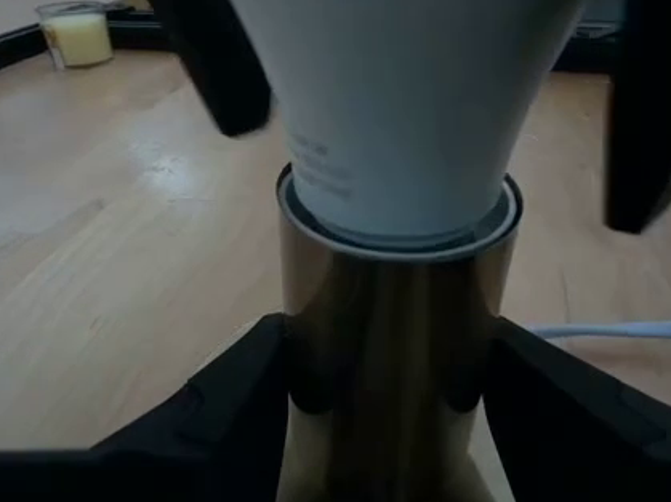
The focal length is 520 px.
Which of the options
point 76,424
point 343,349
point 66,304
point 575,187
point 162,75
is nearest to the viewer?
point 343,349

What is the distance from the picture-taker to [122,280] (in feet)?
0.62

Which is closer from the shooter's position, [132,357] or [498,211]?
[498,211]

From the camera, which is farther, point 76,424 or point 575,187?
point 575,187

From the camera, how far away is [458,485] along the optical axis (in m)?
0.11

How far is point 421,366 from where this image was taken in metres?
0.08

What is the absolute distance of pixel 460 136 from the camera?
0.06 meters

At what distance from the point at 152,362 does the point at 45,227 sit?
0.10 m

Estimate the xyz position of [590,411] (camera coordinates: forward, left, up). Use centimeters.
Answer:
(6.6, -3.3, -2.1)

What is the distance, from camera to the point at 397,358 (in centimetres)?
8.1

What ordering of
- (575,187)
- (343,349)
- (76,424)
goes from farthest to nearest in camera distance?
(575,187)
(76,424)
(343,349)

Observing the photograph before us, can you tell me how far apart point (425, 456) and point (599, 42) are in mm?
392

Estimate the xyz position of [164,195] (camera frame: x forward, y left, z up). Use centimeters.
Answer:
(24.1, 8.0, 2.6)

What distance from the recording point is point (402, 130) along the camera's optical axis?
0.202 feet

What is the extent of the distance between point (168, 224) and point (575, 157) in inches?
8.24

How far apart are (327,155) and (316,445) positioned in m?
0.06

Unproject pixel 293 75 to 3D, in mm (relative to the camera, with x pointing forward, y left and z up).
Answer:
(63, 5, 21)

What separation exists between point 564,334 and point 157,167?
0.20 meters

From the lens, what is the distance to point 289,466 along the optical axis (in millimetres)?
111

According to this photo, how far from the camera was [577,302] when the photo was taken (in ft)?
0.59

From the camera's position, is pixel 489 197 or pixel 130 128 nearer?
pixel 489 197

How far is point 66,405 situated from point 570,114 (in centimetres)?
31.5

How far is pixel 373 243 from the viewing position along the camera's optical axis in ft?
0.24
